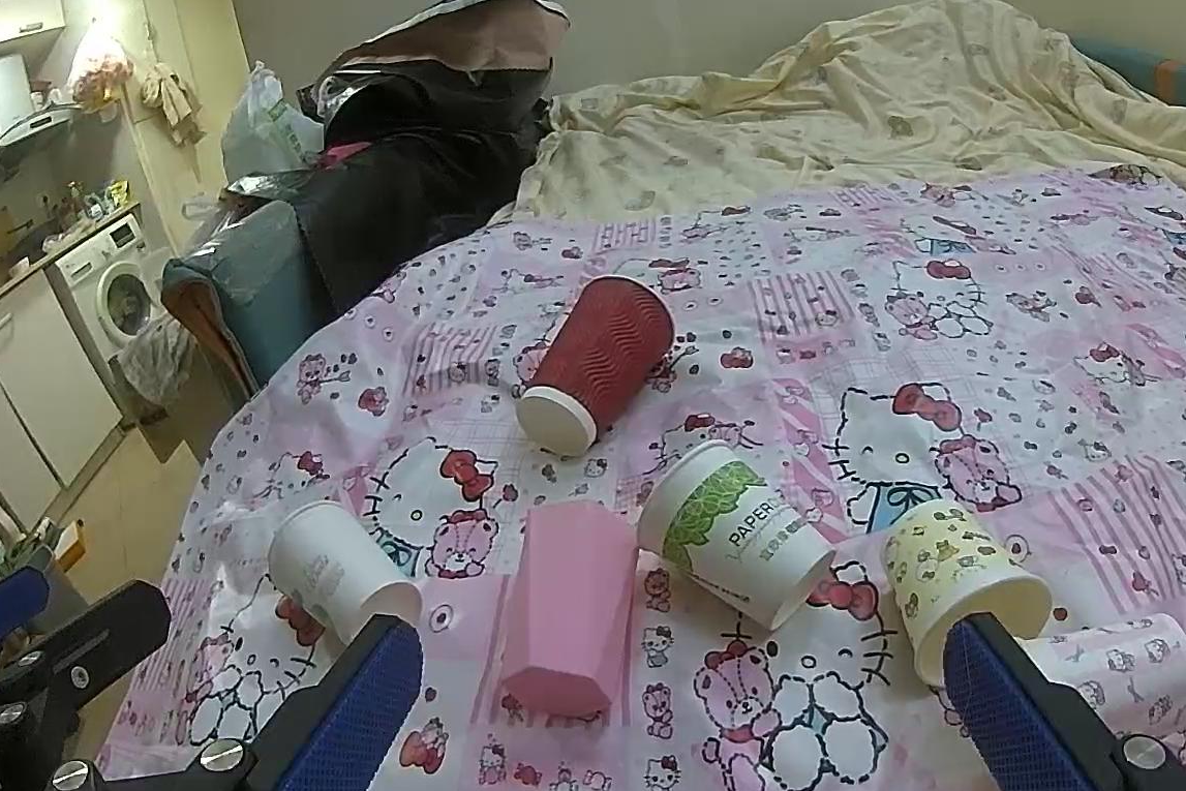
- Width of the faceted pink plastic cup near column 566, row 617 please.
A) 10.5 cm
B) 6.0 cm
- B) 6.0 cm
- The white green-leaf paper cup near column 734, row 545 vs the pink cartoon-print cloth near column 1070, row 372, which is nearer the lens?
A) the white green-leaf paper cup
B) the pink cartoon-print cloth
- A) the white green-leaf paper cup
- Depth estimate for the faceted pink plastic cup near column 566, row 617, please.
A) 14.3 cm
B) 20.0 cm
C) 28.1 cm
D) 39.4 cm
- C) 28.1 cm
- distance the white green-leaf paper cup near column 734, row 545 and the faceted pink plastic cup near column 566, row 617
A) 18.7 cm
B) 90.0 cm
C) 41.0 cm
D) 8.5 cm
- D) 8.5 cm
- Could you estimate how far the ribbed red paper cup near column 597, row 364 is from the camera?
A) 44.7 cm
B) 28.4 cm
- A) 44.7 cm
